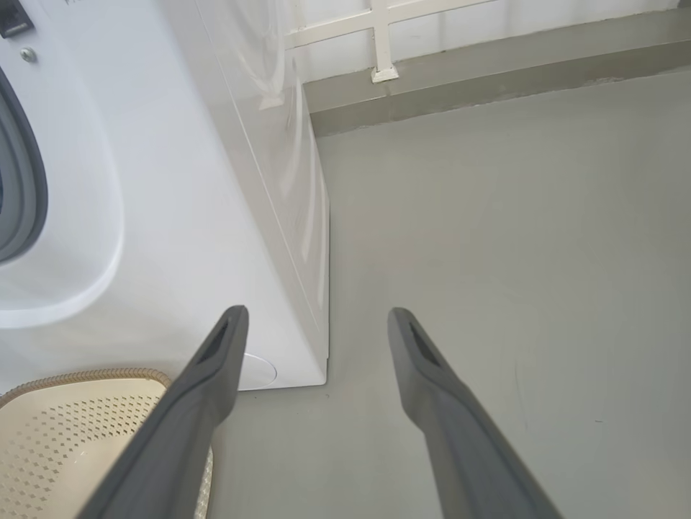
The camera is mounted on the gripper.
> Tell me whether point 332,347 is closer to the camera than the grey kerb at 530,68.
yes
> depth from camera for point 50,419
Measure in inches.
Somewhere near 16 in.
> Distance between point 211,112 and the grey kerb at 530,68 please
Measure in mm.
About 866 mm.
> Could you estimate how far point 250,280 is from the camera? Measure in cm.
I'd say 28 cm.
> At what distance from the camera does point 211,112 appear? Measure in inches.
8 in or so.
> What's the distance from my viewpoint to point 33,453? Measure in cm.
It's about 39 cm away.
